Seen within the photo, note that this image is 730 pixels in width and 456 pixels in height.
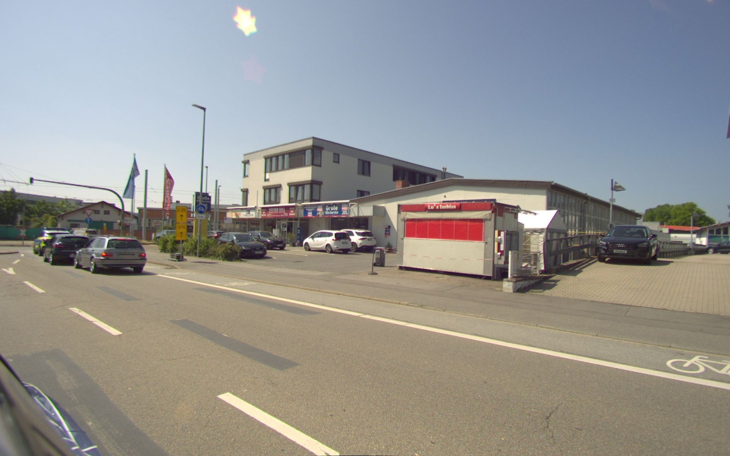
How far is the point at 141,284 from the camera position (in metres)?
11.9

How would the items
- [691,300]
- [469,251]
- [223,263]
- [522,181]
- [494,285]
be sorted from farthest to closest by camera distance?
[522,181]
[223,263]
[469,251]
[494,285]
[691,300]

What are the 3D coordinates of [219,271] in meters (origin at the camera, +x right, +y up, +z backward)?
(-6.50, -2.01, -17.66)

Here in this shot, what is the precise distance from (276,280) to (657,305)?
11380 mm

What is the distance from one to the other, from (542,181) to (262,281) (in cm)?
1729

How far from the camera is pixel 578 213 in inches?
1063

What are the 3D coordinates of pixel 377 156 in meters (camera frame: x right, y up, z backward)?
(2.13, 8.08, -44.99)

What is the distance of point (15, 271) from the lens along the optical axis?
15.5 m

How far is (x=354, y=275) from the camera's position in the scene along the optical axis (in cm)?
1504

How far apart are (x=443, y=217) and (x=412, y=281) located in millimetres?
3225

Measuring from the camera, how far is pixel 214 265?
793 inches

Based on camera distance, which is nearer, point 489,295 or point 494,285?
point 489,295

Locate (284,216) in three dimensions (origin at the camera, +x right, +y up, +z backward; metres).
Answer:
(-7.27, 0.93, -36.65)

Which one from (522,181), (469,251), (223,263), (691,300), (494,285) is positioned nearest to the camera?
(691,300)

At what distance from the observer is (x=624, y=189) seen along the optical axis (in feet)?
64.9

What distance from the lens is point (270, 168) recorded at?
50166mm

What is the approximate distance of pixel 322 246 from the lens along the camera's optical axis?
1120 inches

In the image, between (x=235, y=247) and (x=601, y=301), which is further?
(x=235, y=247)

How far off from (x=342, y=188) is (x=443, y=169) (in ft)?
66.6

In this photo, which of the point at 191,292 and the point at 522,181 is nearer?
the point at 191,292

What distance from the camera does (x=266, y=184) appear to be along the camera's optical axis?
143 feet

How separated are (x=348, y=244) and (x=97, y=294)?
19.7 meters

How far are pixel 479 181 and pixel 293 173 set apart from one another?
21.1m
